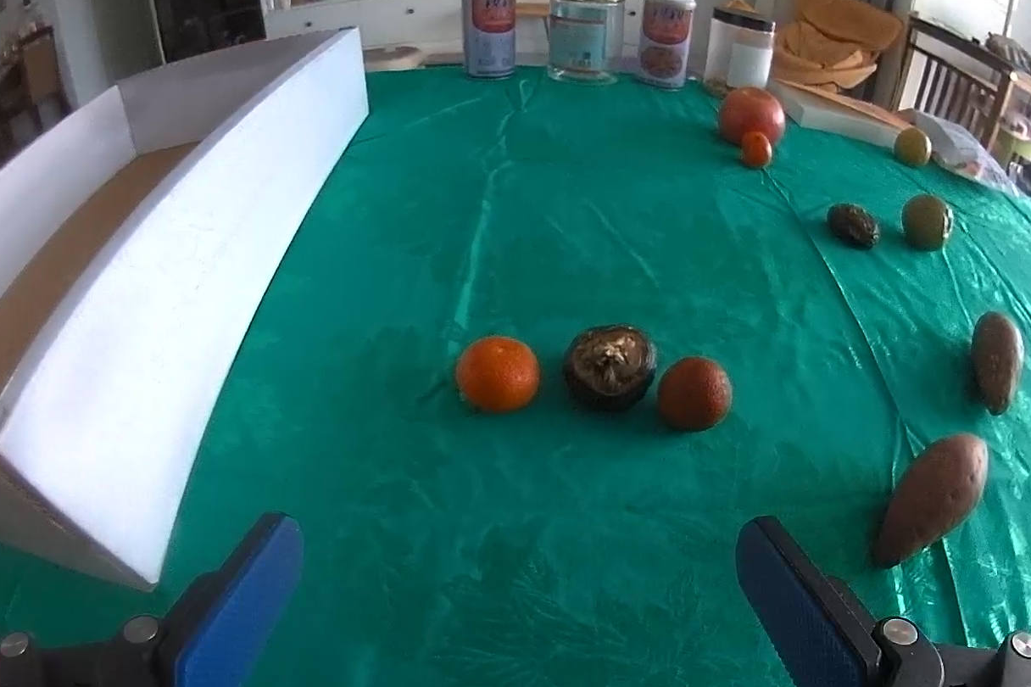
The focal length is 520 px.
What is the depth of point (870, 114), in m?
0.503
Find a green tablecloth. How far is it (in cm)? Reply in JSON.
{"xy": [566, 231], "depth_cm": 32.6}
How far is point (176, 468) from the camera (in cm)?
18.9
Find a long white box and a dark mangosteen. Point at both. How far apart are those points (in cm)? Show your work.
Long white box: at (100, 316), depth: about 13.9 cm
Dark mangosteen: at (610, 367), depth: about 21.4 cm
Gap across the image: about 18.4 cm
Depth gap = 21.4 - 13.9 = 7.5 cm
Straight-line distance = sqrt(gap across the image^2 + depth gap^2) = sqrt(18.4^2 + 7.5^2) = 19.9 cm
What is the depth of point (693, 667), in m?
0.151
